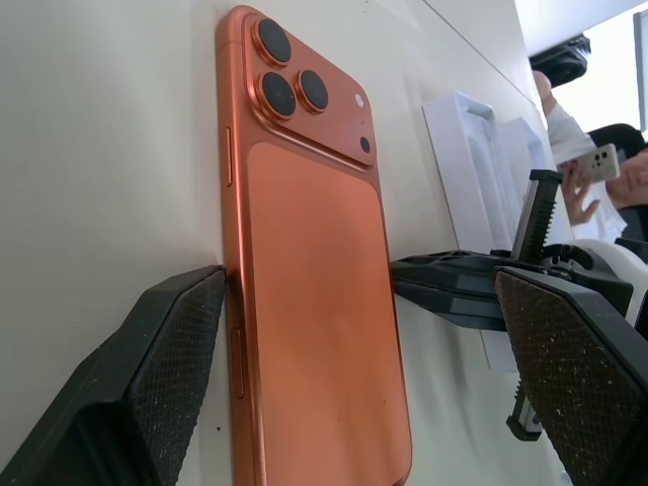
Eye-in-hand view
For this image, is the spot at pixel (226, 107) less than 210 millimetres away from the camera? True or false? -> True
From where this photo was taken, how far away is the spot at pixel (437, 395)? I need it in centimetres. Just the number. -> 18
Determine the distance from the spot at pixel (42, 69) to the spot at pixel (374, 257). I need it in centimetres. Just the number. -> 11
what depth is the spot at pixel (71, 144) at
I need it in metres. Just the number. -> 0.08
